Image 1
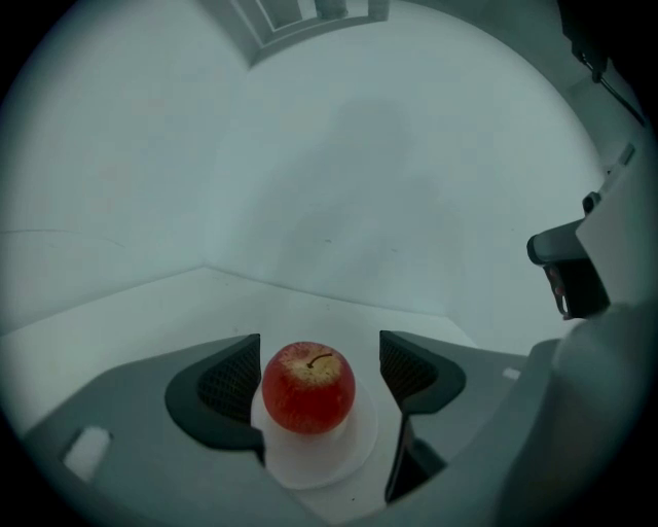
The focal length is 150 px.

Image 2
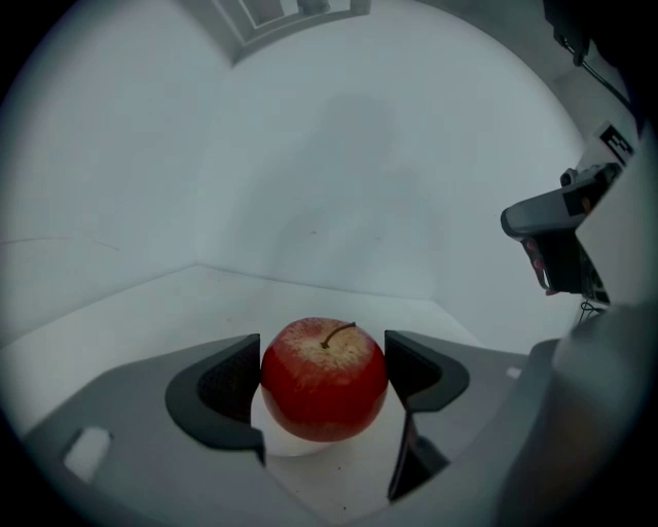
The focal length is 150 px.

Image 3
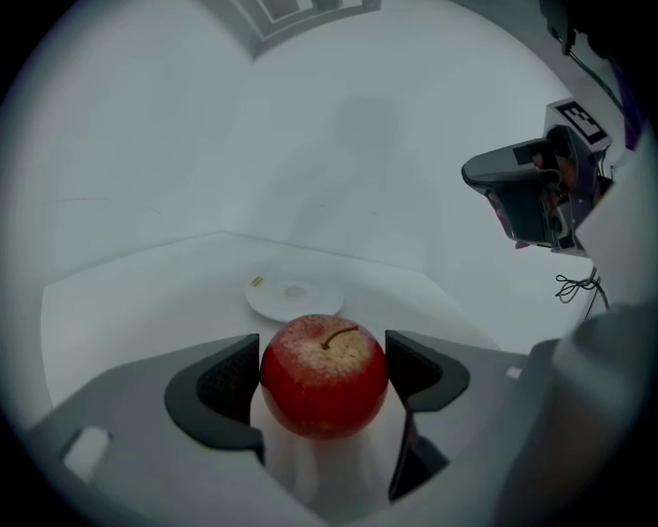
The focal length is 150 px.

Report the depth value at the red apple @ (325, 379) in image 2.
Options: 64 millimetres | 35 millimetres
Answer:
64 millimetres
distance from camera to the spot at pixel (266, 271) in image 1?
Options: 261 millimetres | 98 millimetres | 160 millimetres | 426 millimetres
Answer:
426 millimetres
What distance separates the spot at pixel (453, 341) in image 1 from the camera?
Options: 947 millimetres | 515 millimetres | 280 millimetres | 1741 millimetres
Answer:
280 millimetres
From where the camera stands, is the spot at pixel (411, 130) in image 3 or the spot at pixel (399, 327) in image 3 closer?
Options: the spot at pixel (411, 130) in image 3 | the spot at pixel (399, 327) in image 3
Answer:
the spot at pixel (399, 327) in image 3
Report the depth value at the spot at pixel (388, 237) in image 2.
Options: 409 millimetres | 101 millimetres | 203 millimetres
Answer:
409 millimetres
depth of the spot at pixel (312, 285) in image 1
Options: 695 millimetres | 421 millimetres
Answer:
421 millimetres
